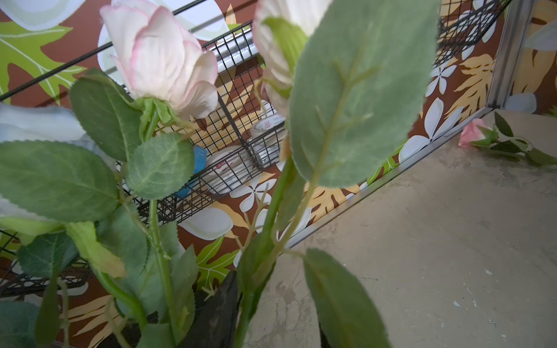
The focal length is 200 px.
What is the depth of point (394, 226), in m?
0.40
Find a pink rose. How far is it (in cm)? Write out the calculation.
Location: (167, 70)
Edge pixels: (128, 88), (186, 29)
Apparent span = √((186 − 128)² + (88 − 29)²) = 83 px
Real span ≈ 5.2 cm
Depth = focal length × real span ÷ apparent span = 200 × 5.2 ÷ 83 = 12.5 cm
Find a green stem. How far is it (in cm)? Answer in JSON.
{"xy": [130, 301], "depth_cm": 11.4}
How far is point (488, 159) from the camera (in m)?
0.43
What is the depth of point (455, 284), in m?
0.30
